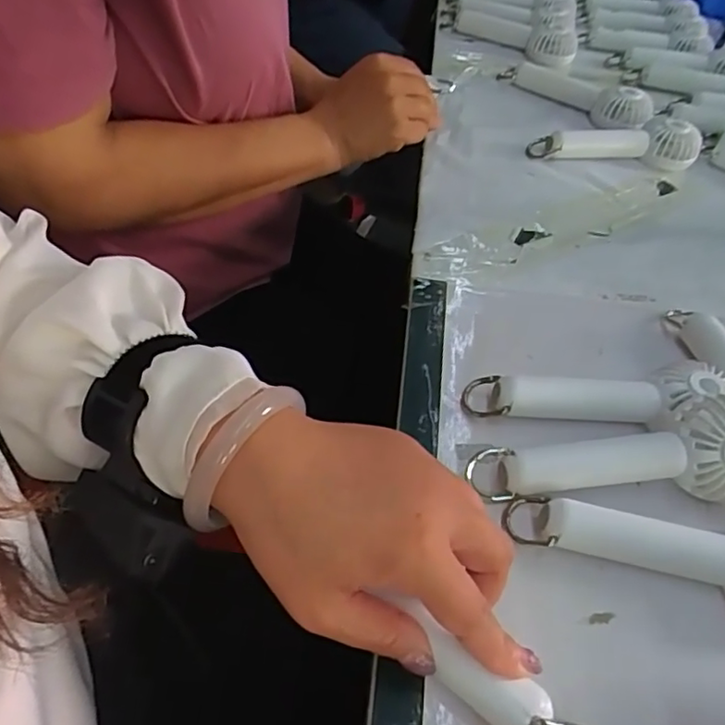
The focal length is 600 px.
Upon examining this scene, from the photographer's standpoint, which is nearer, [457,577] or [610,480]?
[457,577]

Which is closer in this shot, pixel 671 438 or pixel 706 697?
pixel 706 697

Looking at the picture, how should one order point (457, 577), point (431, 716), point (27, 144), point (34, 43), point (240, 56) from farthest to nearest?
1. point (240, 56)
2. point (27, 144)
3. point (34, 43)
4. point (431, 716)
5. point (457, 577)

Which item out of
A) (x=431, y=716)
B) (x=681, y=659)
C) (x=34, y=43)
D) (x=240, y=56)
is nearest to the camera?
(x=431, y=716)

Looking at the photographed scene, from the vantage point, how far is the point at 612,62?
724 mm

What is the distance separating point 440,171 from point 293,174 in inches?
5.16

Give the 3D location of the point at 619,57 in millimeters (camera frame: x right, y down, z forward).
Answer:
(306, -363, 719)

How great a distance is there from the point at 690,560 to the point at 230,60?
438 millimetres

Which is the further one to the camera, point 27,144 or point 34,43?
point 27,144

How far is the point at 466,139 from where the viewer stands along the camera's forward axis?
564 millimetres

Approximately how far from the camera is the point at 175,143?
43.1 cm

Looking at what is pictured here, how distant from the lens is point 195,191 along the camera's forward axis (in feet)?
1.487

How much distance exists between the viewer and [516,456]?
12.72 inches

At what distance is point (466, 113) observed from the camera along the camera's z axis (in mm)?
598

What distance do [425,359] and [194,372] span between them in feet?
0.594

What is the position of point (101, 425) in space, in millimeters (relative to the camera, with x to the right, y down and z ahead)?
(-116, 28, 269)

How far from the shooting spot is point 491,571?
255 millimetres

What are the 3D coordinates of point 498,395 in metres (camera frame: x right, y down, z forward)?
(0.081, 0.020, 0.359)

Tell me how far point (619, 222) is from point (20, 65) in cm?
44.2

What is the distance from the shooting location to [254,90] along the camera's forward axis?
485 mm

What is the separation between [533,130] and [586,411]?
33.3cm

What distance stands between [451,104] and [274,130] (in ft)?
0.675

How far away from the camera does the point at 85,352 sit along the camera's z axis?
27.1 cm
